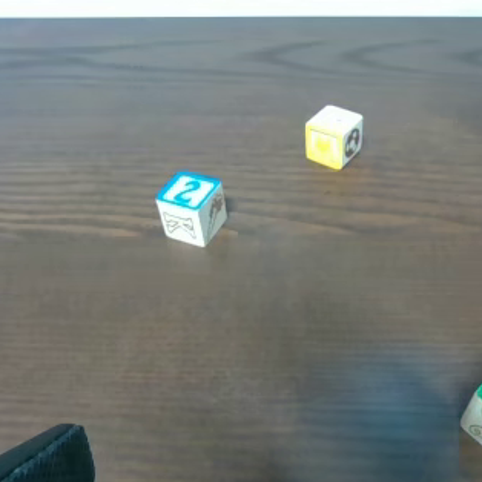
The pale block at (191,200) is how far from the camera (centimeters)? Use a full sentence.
The pale block at (191,200) is at a depth of 28.6 centimeters.
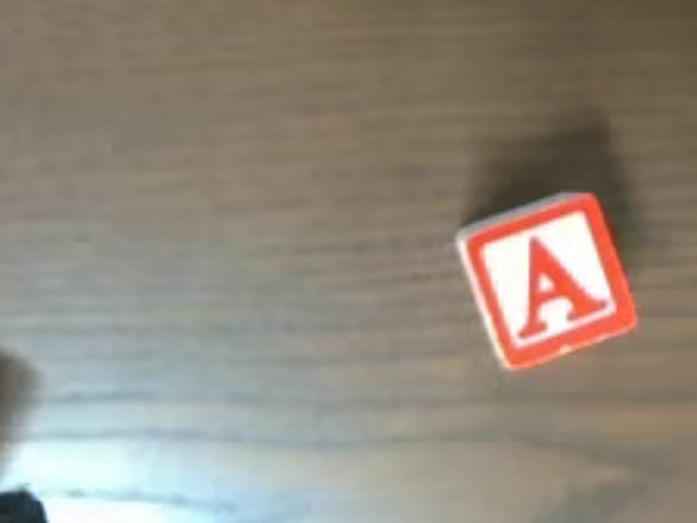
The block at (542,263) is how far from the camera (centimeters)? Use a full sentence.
The block at (542,263) is at a depth of 21.0 centimeters.
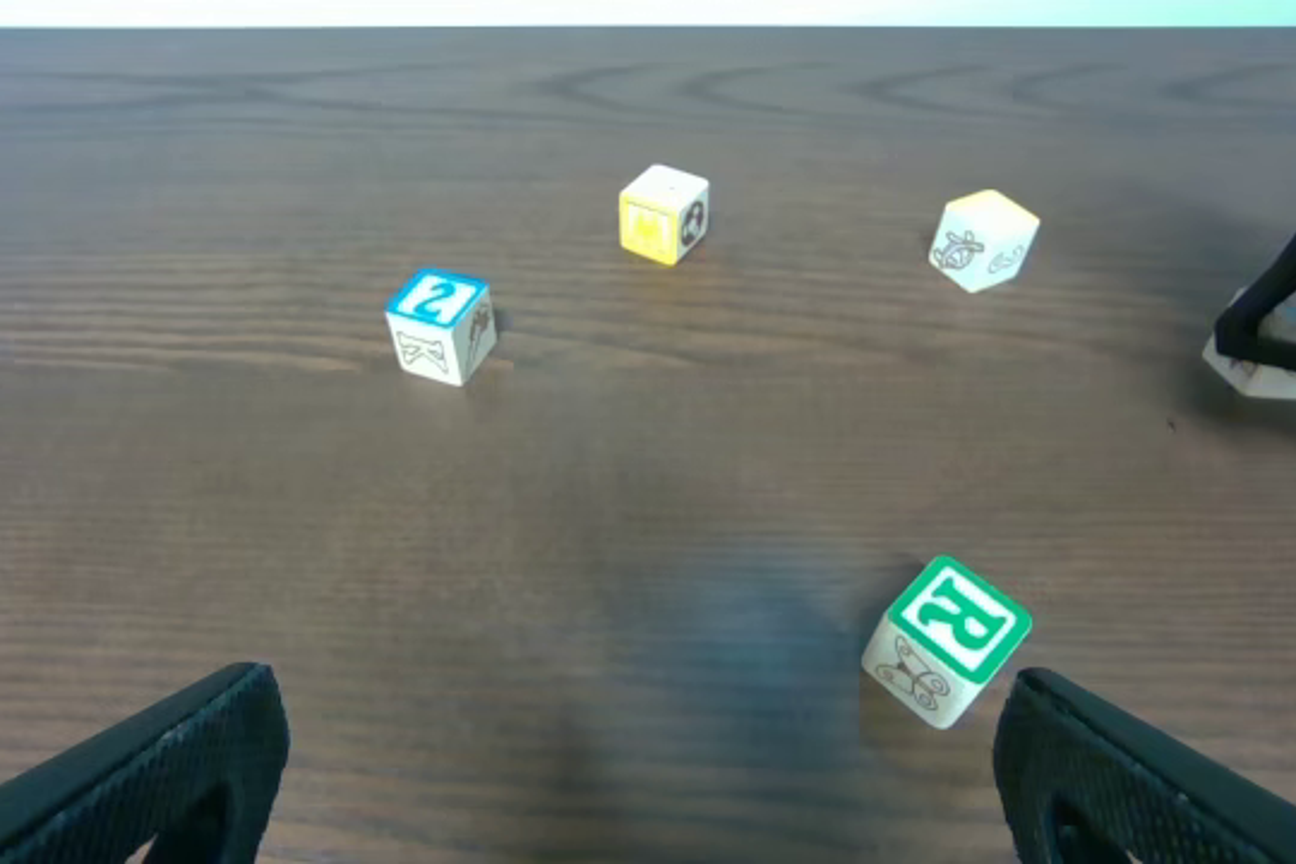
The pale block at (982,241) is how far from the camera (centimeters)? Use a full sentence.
The pale block at (982,241) is at a depth of 33.1 centimeters.
